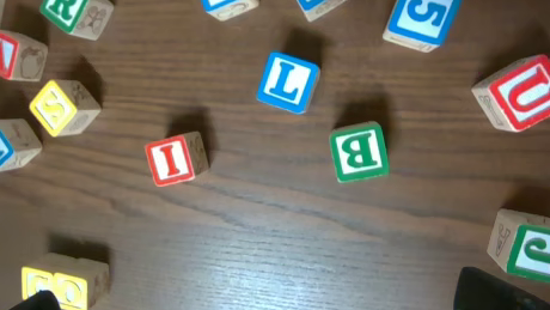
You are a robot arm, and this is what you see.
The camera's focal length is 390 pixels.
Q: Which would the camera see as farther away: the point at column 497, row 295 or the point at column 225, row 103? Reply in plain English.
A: Of the point at column 497, row 295 and the point at column 225, row 103, the camera is farther from the point at column 225, row 103.
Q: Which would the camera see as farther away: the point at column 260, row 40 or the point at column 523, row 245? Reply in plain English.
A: Of the point at column 260, row 40 and the point at column 523, row 245, the camera is farther from the point at column 260, row 40.
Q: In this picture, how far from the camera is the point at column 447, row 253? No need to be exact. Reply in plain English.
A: The estimated depth of the point at column 447, row 253 from the camera is 0.26 meters.
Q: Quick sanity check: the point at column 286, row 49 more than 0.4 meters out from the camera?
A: No
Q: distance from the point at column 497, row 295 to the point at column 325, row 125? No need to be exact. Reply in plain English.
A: The actual distance between the point at column 497, row 295 and the point at column 325, row 125 is close to 0.19 meters.
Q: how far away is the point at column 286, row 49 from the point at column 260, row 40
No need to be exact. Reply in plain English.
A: distance from the point at column 260, row 40 to the point at column 286, row 49 is roughly 0.02 meters
